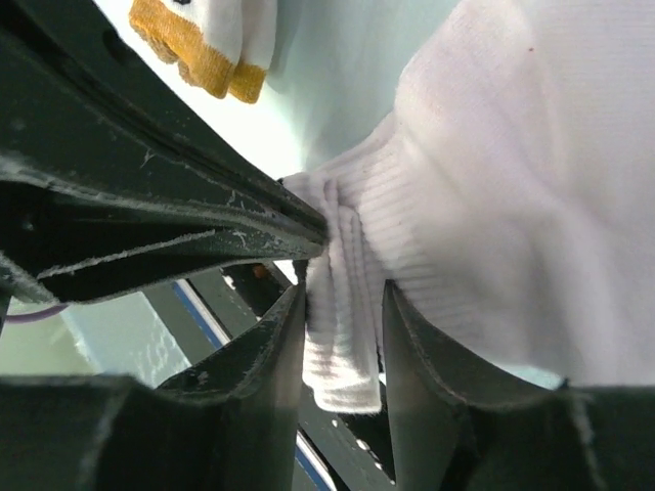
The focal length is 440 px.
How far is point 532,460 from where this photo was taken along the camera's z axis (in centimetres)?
4.0

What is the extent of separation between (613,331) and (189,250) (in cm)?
11.7

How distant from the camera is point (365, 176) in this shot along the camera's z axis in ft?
0.448

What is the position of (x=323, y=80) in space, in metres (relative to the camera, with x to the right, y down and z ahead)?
(-0.001, -0.056, 0.149)

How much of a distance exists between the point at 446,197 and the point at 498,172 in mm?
16

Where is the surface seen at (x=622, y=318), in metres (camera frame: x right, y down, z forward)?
(0.068, 0.017, 0.097)

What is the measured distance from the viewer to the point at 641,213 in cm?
8.7

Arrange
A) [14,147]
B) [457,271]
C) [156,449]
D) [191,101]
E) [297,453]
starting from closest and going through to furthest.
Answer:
1. [156,449]
2. [14,147]
3. [457,271]
4. [191,101]
5. [297,453]

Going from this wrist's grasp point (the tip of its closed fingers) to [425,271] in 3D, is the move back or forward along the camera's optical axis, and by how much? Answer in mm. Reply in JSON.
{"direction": "back", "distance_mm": 23}

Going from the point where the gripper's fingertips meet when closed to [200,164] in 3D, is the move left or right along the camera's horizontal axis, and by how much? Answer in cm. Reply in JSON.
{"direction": "left", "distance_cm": 3.7}

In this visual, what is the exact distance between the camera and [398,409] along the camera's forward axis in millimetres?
106

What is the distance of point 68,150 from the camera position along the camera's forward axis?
0.264ft

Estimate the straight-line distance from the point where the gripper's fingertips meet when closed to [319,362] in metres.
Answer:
0.025

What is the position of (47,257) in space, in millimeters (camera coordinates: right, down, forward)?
(-69, 3, 112)

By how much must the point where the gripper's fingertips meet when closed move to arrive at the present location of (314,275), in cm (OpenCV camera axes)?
(-1.0, -0.7, 0.2)

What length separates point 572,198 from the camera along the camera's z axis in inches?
3.67

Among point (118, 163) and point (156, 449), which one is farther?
point (118, 163)

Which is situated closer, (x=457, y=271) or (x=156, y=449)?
(x=156, y=449)

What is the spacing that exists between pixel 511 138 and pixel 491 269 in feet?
0.109

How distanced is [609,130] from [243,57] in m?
0.118

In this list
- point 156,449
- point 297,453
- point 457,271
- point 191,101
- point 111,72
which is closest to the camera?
point 156,449

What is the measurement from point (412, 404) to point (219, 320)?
21.5 cm

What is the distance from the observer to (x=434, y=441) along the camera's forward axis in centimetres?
6.7

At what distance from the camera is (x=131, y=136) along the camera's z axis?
94 millimetres

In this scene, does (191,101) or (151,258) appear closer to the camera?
(151,258)

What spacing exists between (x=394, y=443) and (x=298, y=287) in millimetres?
54

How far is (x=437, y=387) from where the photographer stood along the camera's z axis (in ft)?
0.229
